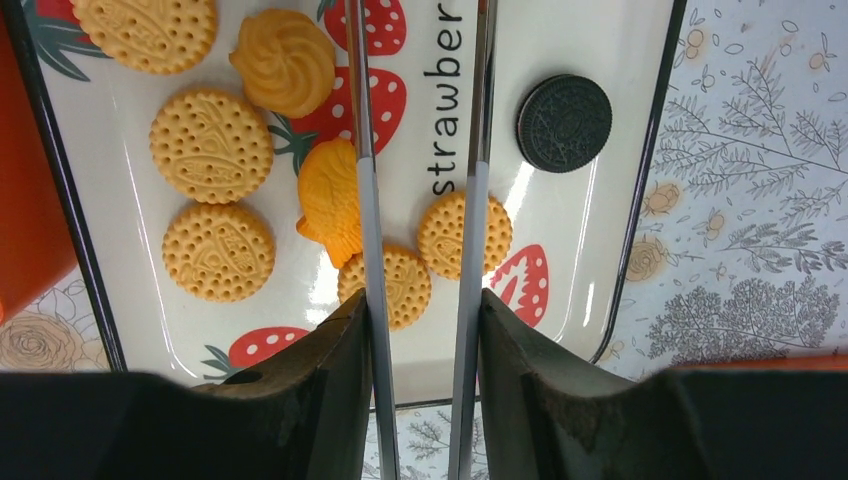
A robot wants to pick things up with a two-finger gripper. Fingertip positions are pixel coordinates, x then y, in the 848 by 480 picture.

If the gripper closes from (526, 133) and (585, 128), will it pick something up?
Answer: No

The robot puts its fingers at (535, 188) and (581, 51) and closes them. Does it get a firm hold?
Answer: Yes

